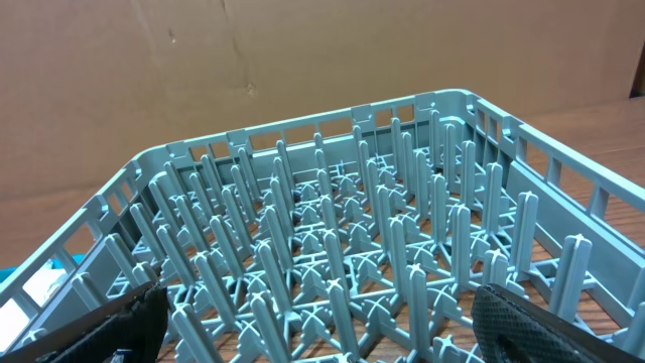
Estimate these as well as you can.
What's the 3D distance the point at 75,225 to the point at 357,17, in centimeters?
47.0
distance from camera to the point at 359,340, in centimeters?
26.7
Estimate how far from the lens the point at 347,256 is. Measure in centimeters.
33.5
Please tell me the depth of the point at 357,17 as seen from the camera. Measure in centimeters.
51.4
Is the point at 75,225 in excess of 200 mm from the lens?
Yes.
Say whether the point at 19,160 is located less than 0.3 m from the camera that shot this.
No.
